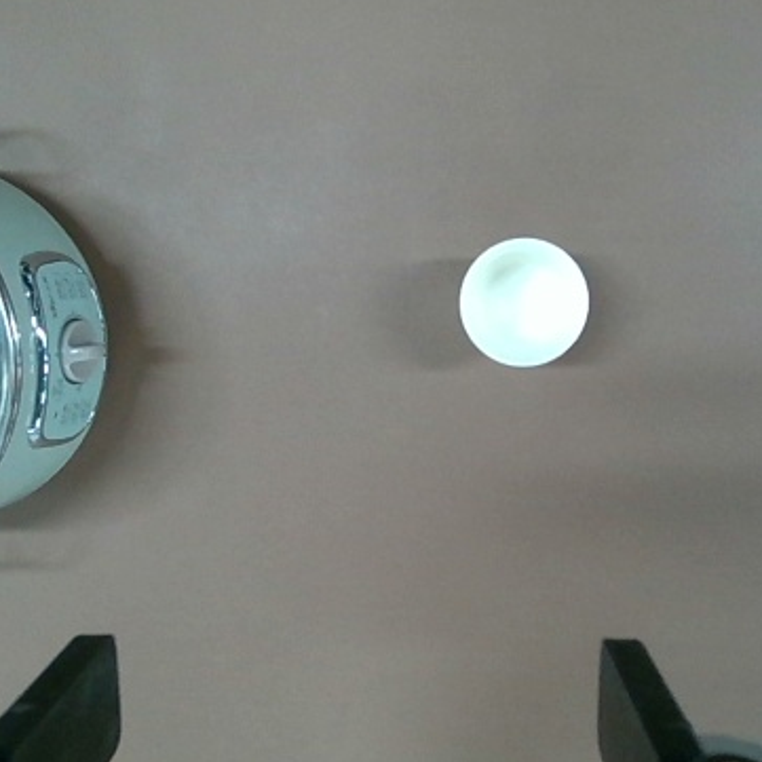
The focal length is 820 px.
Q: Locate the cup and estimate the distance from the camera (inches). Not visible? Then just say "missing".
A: 524,302, 21 inches
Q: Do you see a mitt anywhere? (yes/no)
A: No
